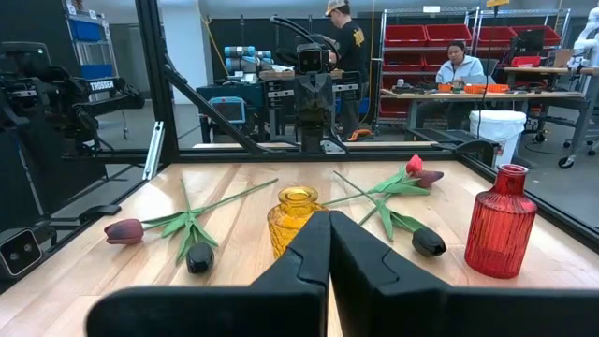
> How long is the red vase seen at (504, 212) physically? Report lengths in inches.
roughly 5.2 in
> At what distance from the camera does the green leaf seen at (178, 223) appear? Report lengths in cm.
roughly 46.0 cm
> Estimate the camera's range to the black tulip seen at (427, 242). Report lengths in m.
roughly 0.375 m
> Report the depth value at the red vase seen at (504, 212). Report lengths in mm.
roughly 326 mm
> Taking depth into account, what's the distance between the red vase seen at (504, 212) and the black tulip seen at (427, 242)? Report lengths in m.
roughly 0.092 m
